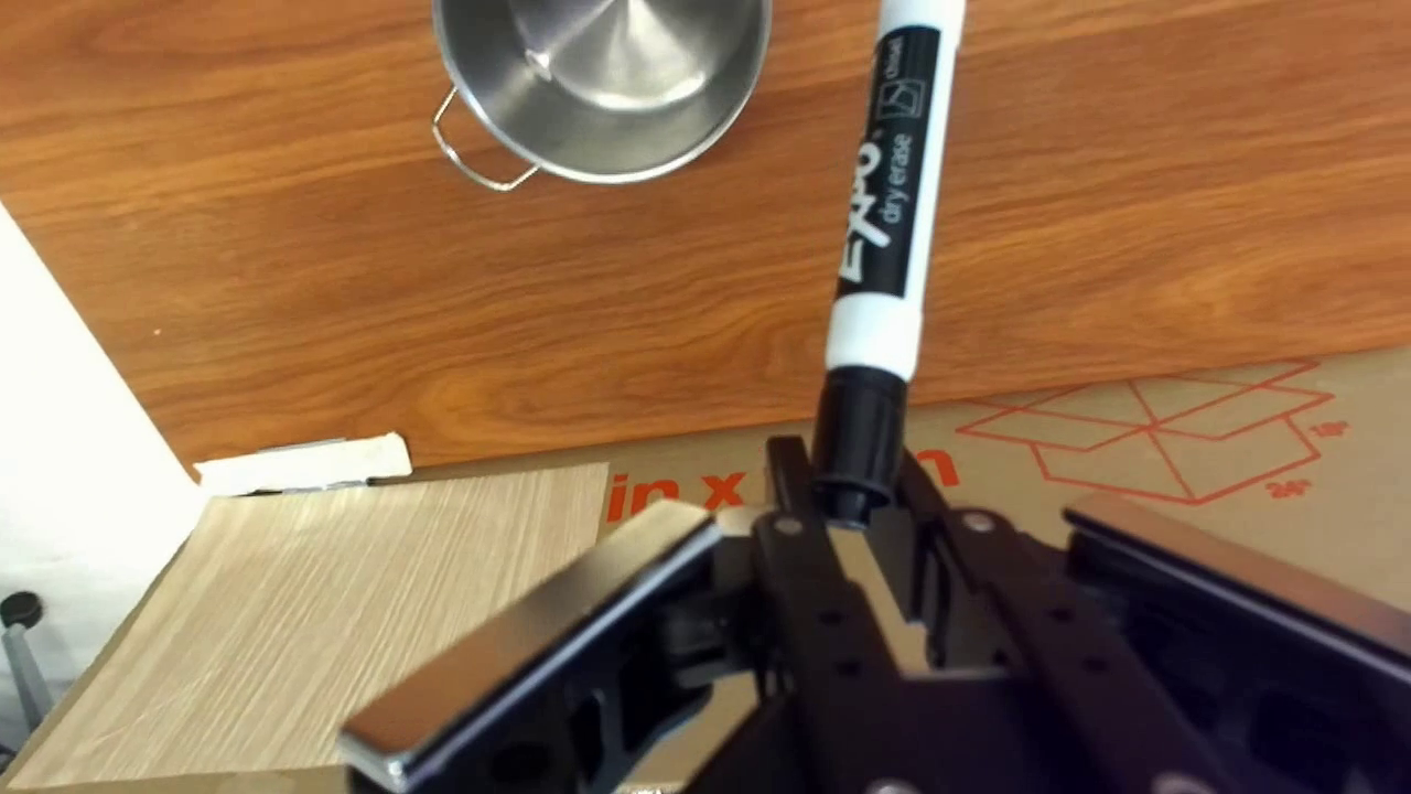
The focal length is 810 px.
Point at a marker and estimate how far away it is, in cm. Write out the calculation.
Pixel: (891, 188)
Opposite edges: (842, 254), (928, 267)
Span in the image = √((928 − 842)² + (267 − 254)²) = 87 px
Physical span ≈ 1.7 cm
Depth = focal length × physical span / span in the image = 810 × 1.7 / 87 = 15.8 cm
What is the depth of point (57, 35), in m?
0.309
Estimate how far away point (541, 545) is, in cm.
36.3
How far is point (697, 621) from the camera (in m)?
0.118
